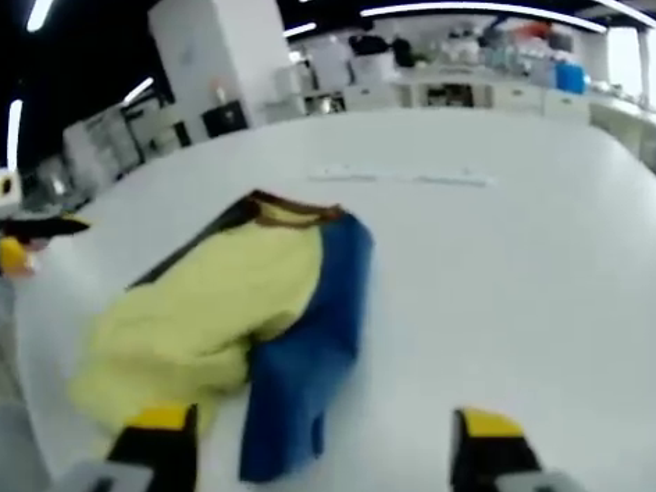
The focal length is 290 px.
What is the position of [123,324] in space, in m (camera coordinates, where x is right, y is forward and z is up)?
(-0.175, 0.199, -0.063)

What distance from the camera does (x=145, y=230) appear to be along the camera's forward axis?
0.529 m

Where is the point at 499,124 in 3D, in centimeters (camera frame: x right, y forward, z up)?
(43.8, 61.2, 32.2)

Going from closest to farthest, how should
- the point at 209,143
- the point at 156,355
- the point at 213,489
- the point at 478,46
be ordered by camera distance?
the point at 213,489
the point at 156,355
the point at 209,143
the point at 478,46

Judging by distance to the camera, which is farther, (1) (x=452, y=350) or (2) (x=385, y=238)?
(2) (x=385, y=238)

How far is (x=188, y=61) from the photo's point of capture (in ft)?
7.476

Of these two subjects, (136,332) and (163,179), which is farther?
(163,179)

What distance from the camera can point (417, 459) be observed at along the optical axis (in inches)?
5.09

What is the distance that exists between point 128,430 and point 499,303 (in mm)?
251

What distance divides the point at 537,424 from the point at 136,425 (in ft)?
0.686

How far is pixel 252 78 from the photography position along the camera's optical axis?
2.409 m

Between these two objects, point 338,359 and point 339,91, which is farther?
point 339,91

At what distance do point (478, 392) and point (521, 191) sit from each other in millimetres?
304

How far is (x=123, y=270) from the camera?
1.347 ft

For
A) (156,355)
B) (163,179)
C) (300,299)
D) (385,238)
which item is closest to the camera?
(156,355)

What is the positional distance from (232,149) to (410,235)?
2.626 feet

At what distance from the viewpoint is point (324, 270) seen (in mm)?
273

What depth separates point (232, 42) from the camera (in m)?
2.137

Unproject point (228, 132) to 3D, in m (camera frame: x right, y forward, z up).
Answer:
(-0.876, 2.383, 1.033)

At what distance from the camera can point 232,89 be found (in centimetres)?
235.6

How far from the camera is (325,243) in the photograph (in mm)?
316

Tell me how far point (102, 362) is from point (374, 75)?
241.0 centimetres

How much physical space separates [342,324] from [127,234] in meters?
0.595
